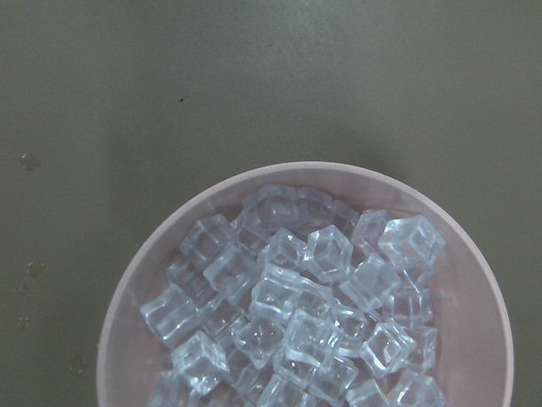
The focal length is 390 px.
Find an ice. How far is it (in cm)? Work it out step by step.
Position in the image: (170, 315)
Edge pixels: (157, 298), (187, 334)
Span in pixels = √((187 - 157)² + (334 - 298)²) = 47 px
True span ≈ 2.7 cm
Depth = focal length · true span / span in pixels = 390 · 2.7 / 47 = 22.4 cm
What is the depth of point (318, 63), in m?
0.283
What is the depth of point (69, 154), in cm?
27.4
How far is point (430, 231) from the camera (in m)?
0.205
